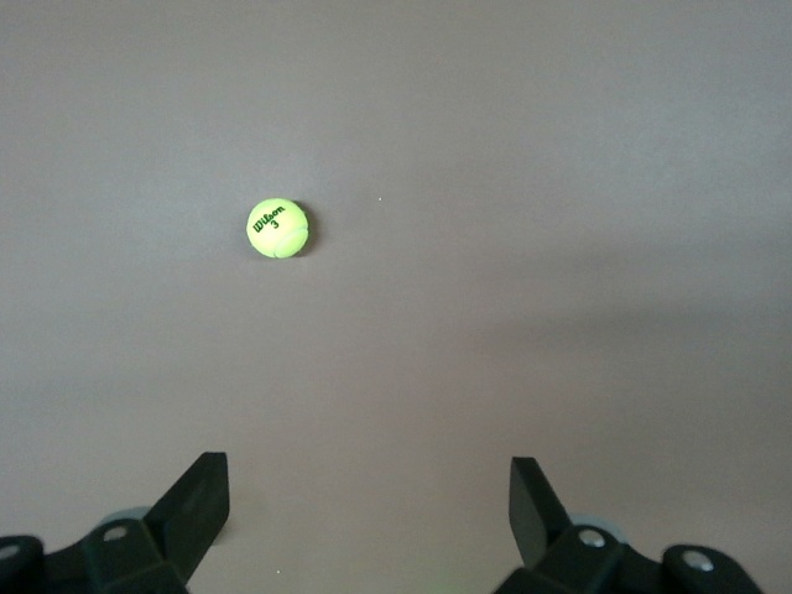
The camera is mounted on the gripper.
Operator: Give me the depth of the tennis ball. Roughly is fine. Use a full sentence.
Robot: The tennis ball is at a depth of 53 centimeters.
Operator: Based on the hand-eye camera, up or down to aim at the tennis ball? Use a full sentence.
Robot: To be aimed dead at the tennis ball, I should move in my camera view up.
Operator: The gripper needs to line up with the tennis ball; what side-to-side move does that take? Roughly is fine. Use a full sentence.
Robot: Compared with the fingertips, the tennis ball sits off to the side by 13 centimeters to the left.
